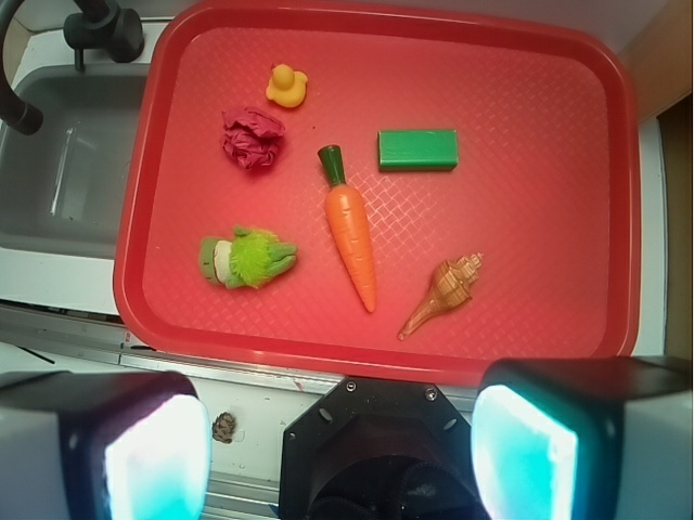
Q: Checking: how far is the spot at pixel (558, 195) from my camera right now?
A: 29.3cm
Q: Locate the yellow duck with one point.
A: (287, 85)
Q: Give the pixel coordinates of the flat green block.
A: (419, 151)
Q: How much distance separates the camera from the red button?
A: The camera can't see the red button from here.
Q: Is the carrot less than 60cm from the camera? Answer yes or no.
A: Yes
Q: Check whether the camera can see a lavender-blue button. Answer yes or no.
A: No
